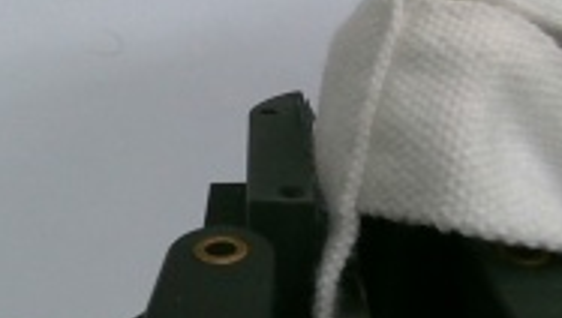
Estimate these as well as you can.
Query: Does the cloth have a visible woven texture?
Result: Yes, it does.
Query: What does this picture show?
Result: It shows a close-up of black gripper parts with brass-coloured ring inserts, next to a white woven cloth that covers part of them, with a plain pale grey surface behind.
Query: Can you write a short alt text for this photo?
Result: A black gripper beside a piece of white textured fabric against a plain pale grey background.
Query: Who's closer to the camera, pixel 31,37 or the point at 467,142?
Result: The point at 467,142
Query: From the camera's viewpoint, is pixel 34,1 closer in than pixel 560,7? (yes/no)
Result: No
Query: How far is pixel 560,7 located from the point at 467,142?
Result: 29mm
